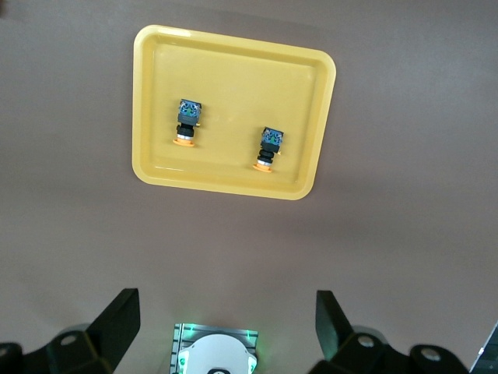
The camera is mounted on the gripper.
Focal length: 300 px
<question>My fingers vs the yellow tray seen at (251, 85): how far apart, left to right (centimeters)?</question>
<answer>1.6 centimeters right.</answer>
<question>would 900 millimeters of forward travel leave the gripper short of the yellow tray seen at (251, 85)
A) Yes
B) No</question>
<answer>B)</answer>
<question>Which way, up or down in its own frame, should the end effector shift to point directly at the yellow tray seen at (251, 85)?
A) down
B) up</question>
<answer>B)</answer>
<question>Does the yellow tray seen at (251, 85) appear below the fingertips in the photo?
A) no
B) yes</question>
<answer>A)</answer>
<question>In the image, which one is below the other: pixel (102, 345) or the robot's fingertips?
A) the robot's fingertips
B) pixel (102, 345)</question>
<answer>B)</answer>
